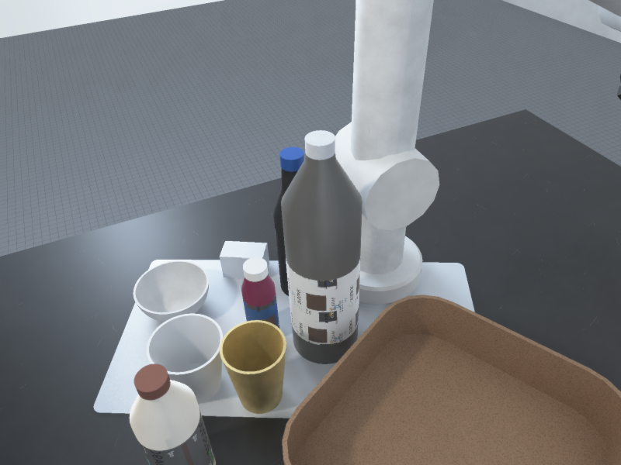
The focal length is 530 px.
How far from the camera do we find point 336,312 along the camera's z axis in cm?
63.2

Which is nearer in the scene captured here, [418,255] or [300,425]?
[300,425]

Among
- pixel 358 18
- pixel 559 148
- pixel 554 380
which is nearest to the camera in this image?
pixel 358 18

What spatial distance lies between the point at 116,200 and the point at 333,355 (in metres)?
2.08

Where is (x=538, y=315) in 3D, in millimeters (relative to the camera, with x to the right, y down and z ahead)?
(319, 116, 746)

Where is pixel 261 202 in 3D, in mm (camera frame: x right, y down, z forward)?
(-89, -54, 967)

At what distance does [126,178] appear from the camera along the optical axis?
2651 mm

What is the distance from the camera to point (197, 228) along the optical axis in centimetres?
91.8

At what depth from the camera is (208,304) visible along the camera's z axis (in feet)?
2.56

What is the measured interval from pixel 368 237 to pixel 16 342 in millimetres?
509

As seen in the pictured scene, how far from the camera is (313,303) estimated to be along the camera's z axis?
2.035 feet

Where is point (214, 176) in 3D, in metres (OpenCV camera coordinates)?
(-0.475, -0.279, 2.639)

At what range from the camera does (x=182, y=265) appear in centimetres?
79.1

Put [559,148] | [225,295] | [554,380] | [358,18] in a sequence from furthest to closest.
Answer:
[559,148]
[225,295]
[554,380]
[358,18]

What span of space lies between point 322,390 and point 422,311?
18.3 cm

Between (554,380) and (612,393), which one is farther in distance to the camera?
(554,380)

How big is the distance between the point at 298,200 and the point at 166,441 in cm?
26.2

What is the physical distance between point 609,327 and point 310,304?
42.2cm

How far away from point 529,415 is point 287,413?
286mm

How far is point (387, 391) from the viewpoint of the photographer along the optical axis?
0.66m

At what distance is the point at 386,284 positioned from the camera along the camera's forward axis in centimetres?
75.0

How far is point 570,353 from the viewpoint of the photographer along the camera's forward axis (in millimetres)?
695
